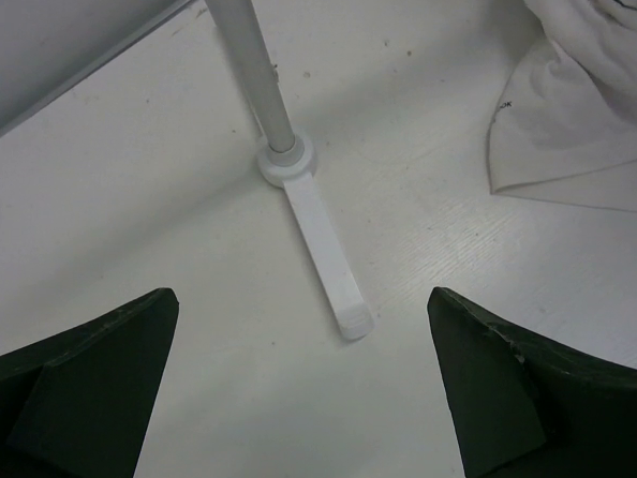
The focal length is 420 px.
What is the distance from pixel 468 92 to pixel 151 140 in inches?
13.11

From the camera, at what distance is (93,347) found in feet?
0.315

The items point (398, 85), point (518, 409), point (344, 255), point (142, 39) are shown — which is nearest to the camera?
point (518, 409)

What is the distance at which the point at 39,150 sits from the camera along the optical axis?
1.534ft

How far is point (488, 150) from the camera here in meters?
0.405

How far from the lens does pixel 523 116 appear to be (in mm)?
408

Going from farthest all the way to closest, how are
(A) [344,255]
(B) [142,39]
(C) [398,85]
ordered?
1. (B) [142,39]
2. (C) [398,85]
3. (A) [344,255]

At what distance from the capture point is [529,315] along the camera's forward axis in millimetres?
369

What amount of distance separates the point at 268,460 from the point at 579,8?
0.503 meters

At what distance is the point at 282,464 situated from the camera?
1.205 ft

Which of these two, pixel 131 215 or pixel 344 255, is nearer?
pixel 344 255

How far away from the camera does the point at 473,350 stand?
107 mm

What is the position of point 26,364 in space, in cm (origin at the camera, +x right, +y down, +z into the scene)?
(-5.8, 2.5, 8.1)

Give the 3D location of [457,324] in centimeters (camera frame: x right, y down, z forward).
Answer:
(4.0, 2.4, 11.9)

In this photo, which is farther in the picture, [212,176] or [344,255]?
[212,176]

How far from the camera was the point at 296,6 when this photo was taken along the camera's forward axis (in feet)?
1.527

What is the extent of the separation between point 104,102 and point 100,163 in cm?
7.3

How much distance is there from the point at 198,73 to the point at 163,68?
43mm

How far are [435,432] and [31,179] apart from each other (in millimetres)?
493

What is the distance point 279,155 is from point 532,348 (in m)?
0.321

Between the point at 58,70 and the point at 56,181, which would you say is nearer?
the point at 56,181

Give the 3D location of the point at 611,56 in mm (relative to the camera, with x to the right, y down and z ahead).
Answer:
(275, -171, 395)

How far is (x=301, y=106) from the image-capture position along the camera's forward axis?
43.9cm
